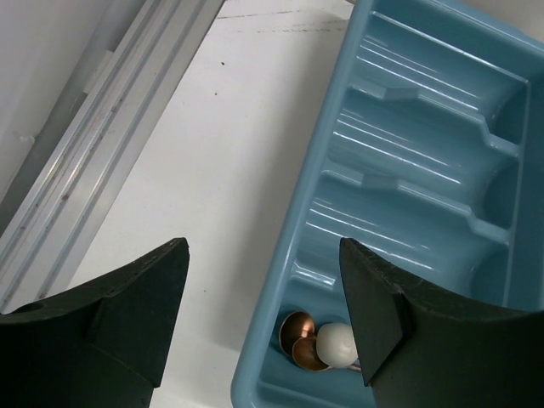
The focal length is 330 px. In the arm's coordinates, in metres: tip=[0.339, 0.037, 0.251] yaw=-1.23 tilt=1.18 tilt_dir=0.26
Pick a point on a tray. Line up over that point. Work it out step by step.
Tray: pixel (423, 166)
Going straight down, the gripper lands at: (229, 281)
Offset right in the image ≈ 0.252 m
Offset up in the image ≈ 0.151 m
Image right, in the arm's axes = (cos(yaw), sin(yaw)) = (cos(-1.23), sin(-1.23)) = (0.334, -0.942)
Image up, in the arm's axes = (-sin(yaw), cos(yaw)) = (0.942, 0.334)
Move = offset right × image right + offset up × image up = 0.252 × (0.334, -0.942) + 0.151 × (0.942, 0.334) = (0.226, -0.187) m
Goal = tip + move = (0.339, 0.037) + (0.226, -0.187) = (0.565, -0.150) m
Distance to move = √(0.226² + (-0.187)²) = 0.293 m
Lined up before moving (within 0.02 m)? 0.293 ≥ 0.02, so no
